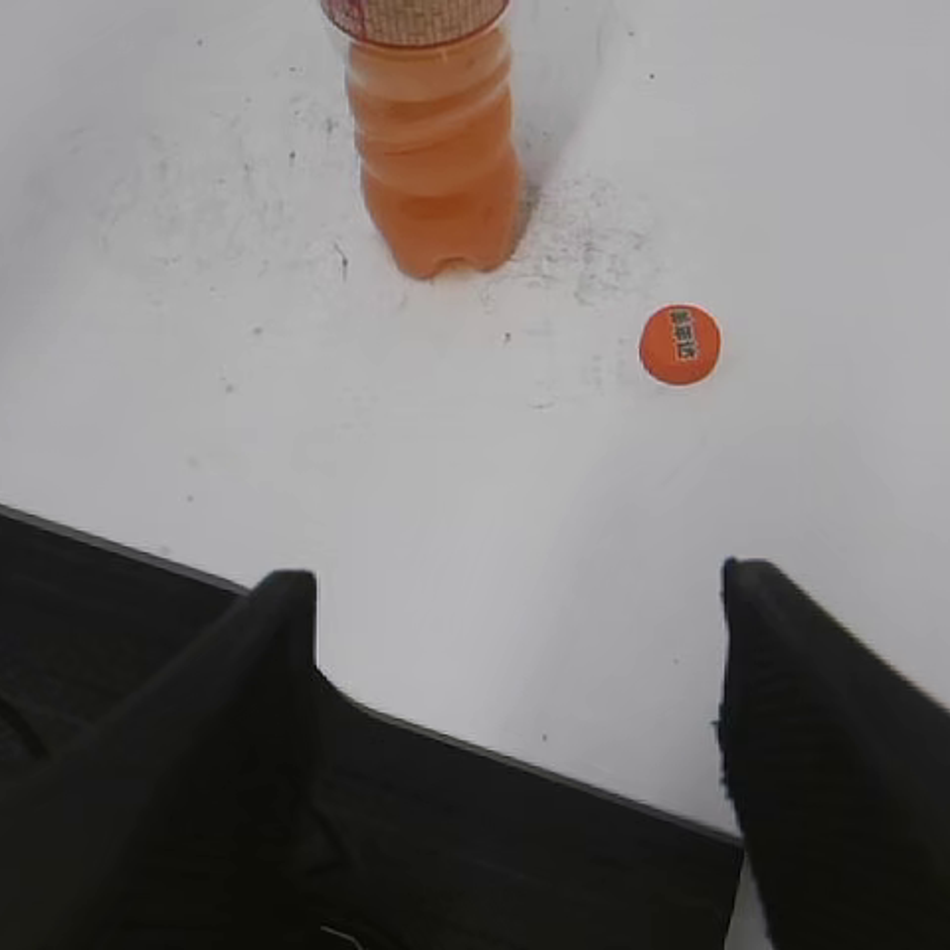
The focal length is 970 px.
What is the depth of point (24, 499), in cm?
33.2
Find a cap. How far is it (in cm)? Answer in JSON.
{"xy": [679, 341], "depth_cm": 35.0}
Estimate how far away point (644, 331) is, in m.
0.35
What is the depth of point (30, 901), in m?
0.06
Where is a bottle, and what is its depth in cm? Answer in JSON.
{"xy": [432, 139], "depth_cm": 31.1}
